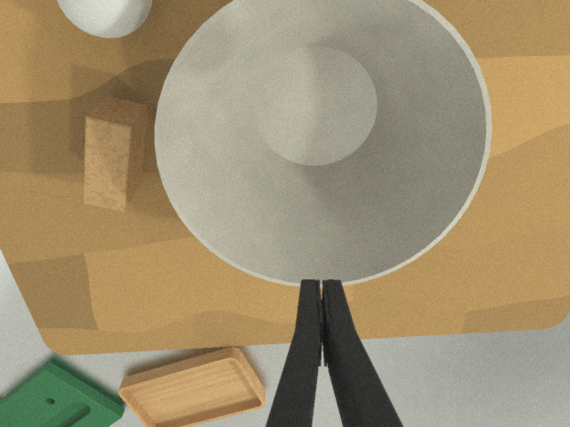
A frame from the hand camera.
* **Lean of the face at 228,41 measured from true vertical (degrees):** 29 deg
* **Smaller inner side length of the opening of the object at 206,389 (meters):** 0.055 metres
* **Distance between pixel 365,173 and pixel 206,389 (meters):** 0.225 metres
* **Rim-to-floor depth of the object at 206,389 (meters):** 0.008 metres
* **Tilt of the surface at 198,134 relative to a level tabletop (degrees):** 61 deg
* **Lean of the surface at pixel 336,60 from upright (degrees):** 90 deg
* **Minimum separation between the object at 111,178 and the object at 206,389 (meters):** 0.145 metres
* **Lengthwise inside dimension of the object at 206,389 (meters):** 0.098 metres
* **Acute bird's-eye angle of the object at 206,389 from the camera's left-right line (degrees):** 22 deg
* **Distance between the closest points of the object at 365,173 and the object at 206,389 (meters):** 0.133 metres
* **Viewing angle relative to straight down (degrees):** 30 deg
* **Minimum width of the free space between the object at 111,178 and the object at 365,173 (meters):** 0.033 metres
